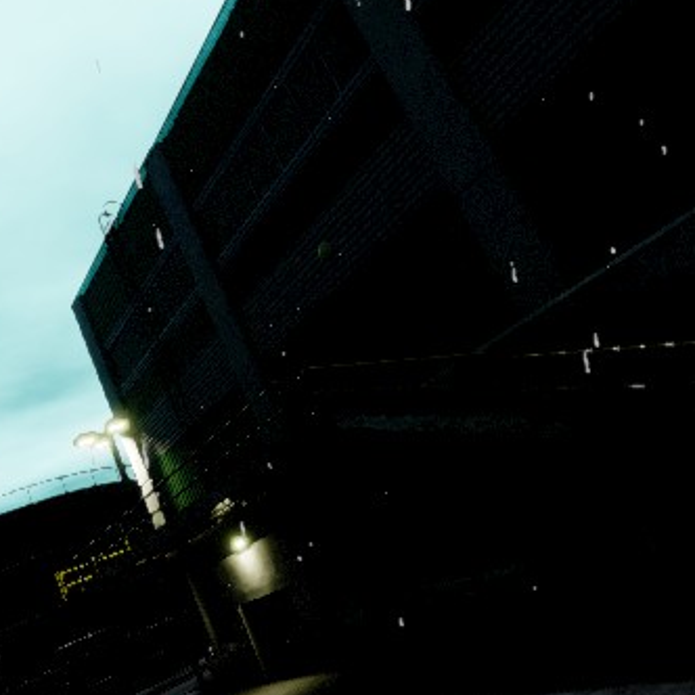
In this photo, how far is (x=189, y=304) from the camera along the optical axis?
62.8 feet

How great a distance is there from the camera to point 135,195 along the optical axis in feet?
66.9

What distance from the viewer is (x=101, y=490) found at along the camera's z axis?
4010cm

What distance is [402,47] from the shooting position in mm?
12530

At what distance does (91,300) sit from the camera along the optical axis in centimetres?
2385

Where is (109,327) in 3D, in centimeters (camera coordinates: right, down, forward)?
(-856, -69, 2309)

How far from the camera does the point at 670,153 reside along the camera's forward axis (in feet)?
32.7

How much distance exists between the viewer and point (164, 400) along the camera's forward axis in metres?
21.1

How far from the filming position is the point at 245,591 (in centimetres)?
1929

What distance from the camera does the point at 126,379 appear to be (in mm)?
23053
